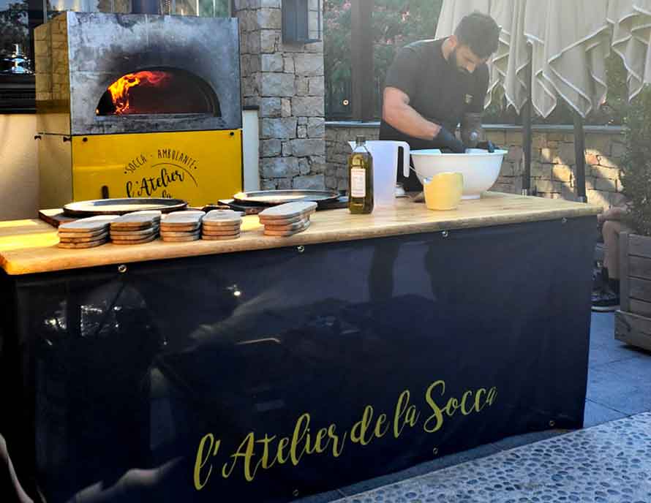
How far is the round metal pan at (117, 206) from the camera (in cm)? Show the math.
Endpoints: (62, 209), (187, 203)
Real size ≈ 40.5 cm
Size in pixels = √((187 − 62)² + (209 − 203)²) = 125 px
Focal length ≈ 860 px
Distance = focal length × real size ÷ size in pixels = 860 × 40.5 ÷ 125 = 278.6 cm
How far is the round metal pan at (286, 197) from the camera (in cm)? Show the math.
Endpoints: (233, 199), (339, 196)
Real size ≈ 37.7 cm
Size in pixels = √((339 − 233)² + (199 − 196)²) = 106 px
Distance = focal length × real size ÷ size in pixels = 860 × 37.7 ÷ 106 = 305.9 cm
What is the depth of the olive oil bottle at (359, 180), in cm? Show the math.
Endpoints: (361, 136), (360, 214)
Real size ≈ 25.7 cm
Size in pixels = √((361 − 360)² + (214 − 136)²) = 78 px
Distance = focal length × real size ÷ size in pixels = 860 × 25.7 ÷ 78 = 283.4 cm
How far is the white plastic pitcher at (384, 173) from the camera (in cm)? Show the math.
Endpoints: (381, 140), (391, 203)
Real size ≈ 22.8 cm
Size in pixels = √((391 − 381)² + (203 − 140)²) = 64 px
Distance = focal length × real size ÷ size in pixels = 860 × 22.8 ÷ 64 = 306.4 cm
